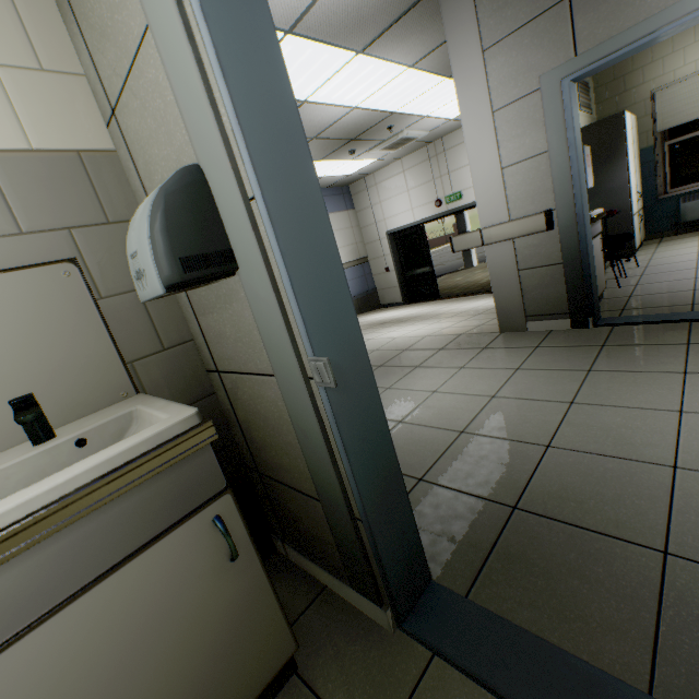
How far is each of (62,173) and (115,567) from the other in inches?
49.3

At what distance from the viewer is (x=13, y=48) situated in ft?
3.66

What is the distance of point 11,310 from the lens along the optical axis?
109 centimetres

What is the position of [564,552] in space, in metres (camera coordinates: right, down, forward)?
(0.80, 0.75, 1.30)

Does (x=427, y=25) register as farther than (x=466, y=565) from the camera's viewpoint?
Yes

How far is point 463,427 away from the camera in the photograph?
2287mm

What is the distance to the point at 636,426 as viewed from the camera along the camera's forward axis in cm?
183

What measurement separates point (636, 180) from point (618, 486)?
641cm

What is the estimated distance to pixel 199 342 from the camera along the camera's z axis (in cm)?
146

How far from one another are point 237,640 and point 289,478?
0.49m

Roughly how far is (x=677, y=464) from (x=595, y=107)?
24.7 feet

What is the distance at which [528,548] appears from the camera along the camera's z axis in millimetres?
1354

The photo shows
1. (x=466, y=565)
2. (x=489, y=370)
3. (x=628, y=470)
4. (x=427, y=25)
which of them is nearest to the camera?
(x=466, y=565)

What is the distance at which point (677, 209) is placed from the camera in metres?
6.15

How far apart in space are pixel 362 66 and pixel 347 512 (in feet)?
16.0

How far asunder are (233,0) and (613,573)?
1.98 m

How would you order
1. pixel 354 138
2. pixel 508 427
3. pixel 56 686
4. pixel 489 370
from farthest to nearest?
pixel 354 138 > pixel 489 370 > pixel 508 427 > pixel 56 686

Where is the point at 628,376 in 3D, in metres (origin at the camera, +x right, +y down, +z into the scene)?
(1.85, 0.18, 2.31)

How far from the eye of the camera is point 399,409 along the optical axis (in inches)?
111

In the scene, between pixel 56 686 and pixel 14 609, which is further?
pixel 56 686

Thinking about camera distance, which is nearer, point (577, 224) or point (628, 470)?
point (628, 470)

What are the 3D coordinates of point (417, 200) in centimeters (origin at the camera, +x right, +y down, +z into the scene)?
(182, -399, 934)

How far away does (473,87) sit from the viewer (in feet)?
10.5
